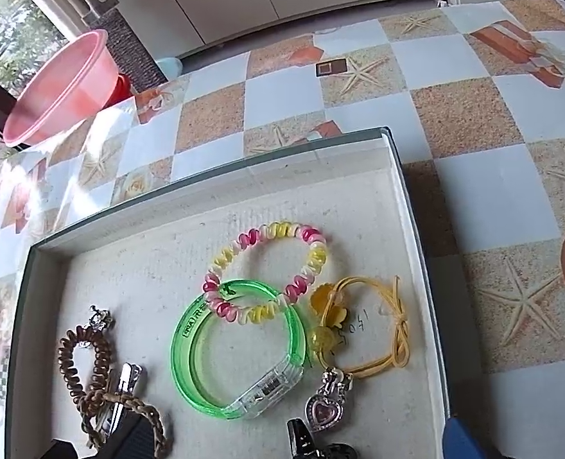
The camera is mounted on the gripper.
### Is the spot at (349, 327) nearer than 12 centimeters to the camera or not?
no

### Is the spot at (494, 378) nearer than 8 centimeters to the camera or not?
no

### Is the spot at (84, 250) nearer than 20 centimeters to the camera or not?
no

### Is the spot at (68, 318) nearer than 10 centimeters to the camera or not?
no

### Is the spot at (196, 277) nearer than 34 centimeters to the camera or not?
yes

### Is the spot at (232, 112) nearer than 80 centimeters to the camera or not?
yes

